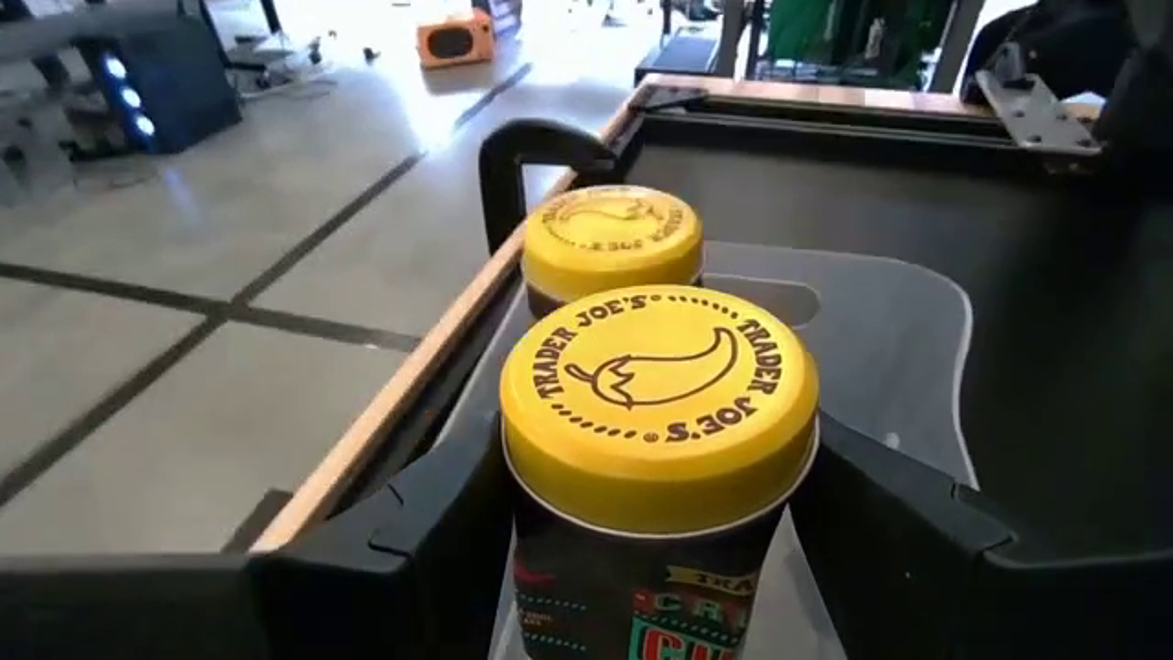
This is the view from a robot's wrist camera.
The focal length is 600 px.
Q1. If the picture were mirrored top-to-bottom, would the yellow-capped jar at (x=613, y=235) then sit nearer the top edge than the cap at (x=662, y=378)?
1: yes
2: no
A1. 2

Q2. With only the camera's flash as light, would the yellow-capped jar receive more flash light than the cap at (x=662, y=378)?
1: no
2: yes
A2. 1

